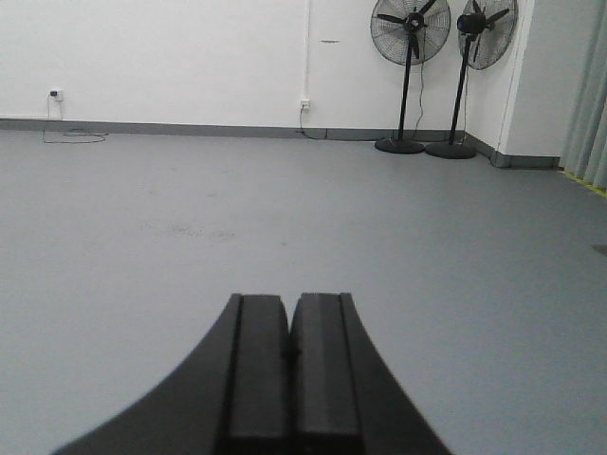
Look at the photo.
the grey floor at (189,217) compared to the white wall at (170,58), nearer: grey floor
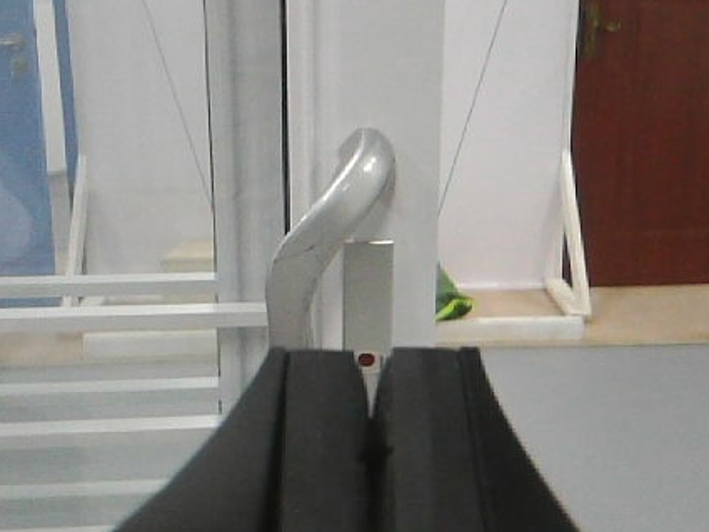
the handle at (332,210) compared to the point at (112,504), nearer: handle at (332,210)
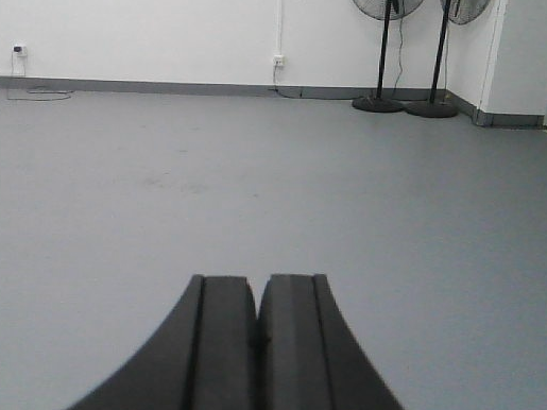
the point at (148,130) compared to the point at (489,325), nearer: point at (489,325)
